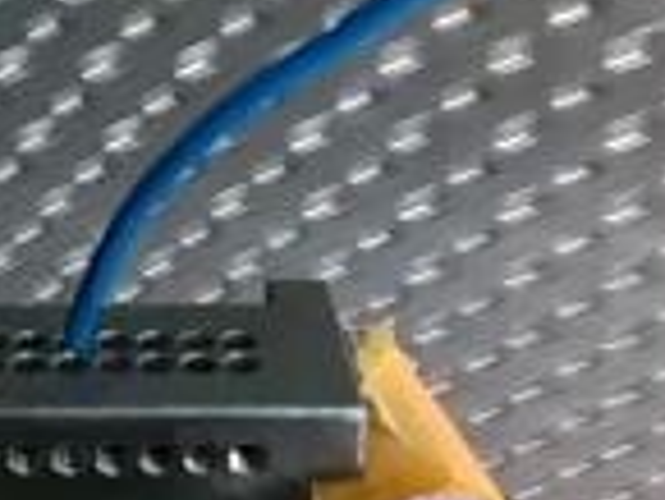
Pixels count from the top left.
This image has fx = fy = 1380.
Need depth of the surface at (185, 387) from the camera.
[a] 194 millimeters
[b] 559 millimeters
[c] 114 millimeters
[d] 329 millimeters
c
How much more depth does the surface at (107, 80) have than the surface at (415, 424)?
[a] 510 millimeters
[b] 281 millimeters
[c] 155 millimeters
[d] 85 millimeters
c
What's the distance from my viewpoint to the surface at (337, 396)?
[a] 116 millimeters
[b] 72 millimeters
a
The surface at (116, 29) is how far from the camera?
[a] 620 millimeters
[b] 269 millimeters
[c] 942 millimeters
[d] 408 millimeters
b
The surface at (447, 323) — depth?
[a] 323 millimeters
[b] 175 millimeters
a
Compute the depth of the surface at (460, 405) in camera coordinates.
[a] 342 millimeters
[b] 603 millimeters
a
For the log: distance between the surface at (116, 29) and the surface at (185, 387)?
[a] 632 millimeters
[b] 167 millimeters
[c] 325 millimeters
b
